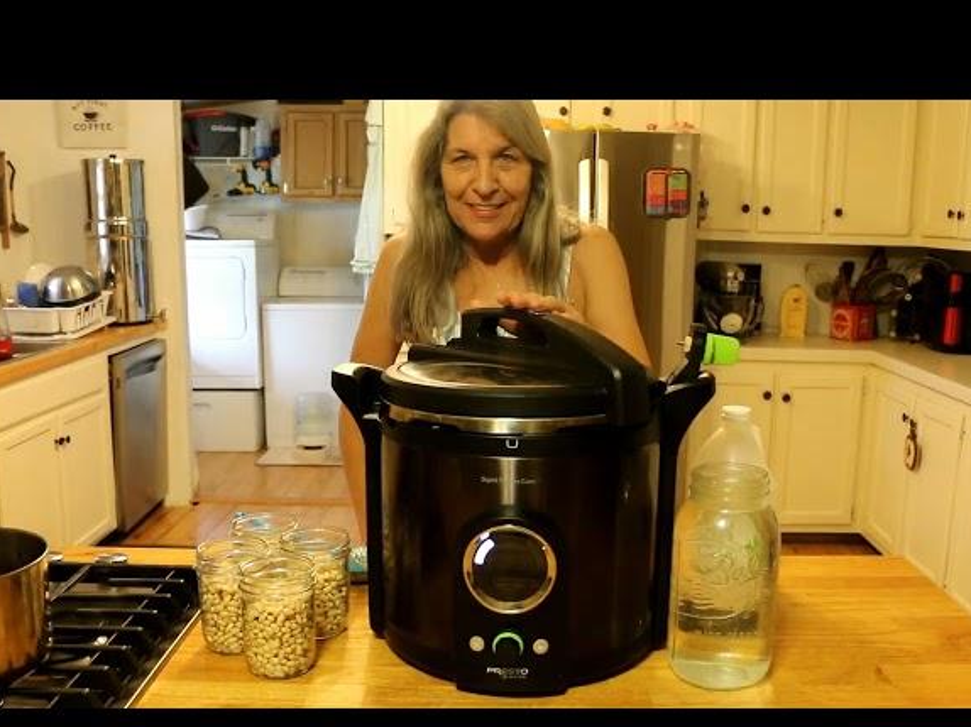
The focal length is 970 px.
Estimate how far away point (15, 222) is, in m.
4.086
